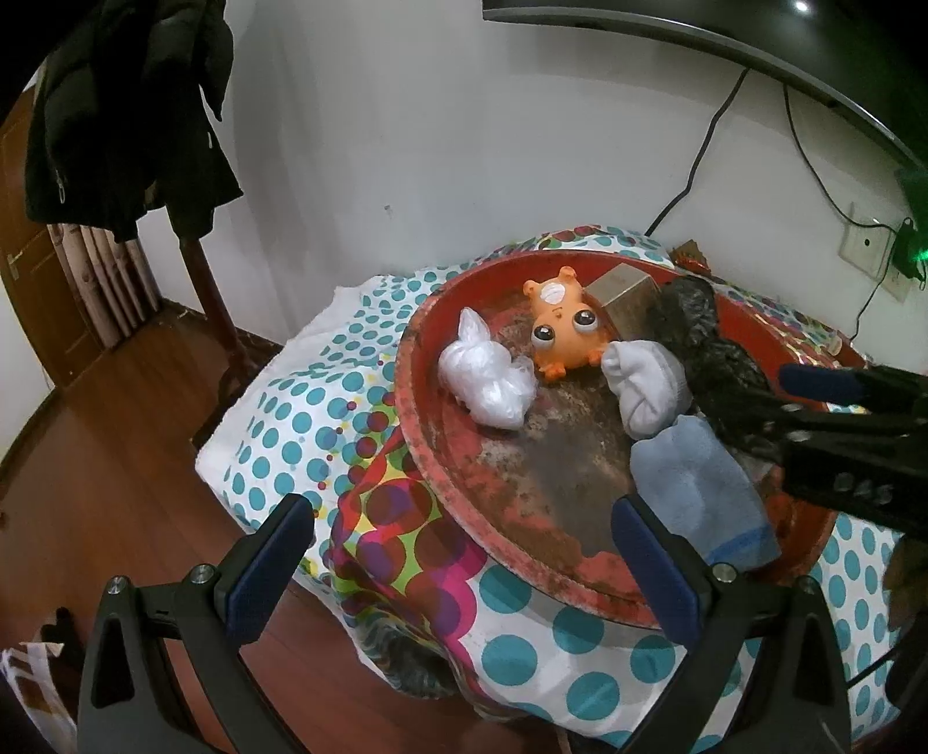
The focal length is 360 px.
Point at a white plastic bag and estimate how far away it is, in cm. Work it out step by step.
Location: (478, 370)
Edges: (450, 344), (526, 411)
Apparent size = sqrt((526 - 450)^2 + (411 - 344)^2) = 101 px
True size: about 6.1 cm
Distance from the camera = focal length * true size / apparent size = 360 * 6.1 / 101 = 21.7 cm
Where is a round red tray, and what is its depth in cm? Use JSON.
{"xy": [533, 493], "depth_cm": 18.4}
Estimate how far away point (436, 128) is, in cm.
44.9
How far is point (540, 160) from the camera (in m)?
0.421
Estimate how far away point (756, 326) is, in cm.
24.6
